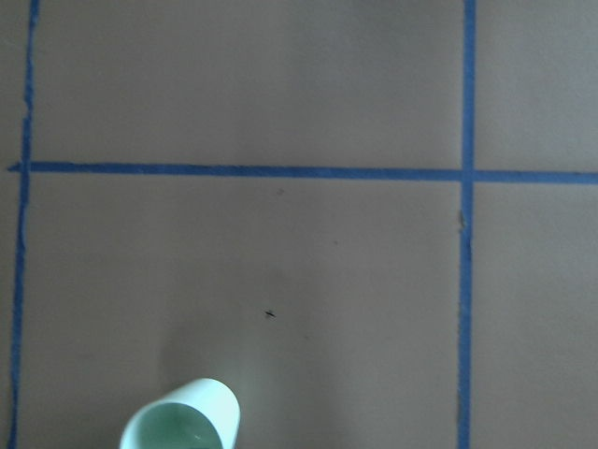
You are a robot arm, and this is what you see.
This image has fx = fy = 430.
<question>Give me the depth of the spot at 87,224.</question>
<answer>0.396 m.</answer>
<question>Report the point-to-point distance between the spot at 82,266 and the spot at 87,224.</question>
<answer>0.039 m.</answer>
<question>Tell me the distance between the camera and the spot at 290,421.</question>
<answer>0.371 m.</answer>
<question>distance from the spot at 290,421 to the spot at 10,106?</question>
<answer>0.389 m.</answer>
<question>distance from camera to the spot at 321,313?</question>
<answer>0.372 m.</answer>
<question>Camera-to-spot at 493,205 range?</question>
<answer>0.363 m.</answer>
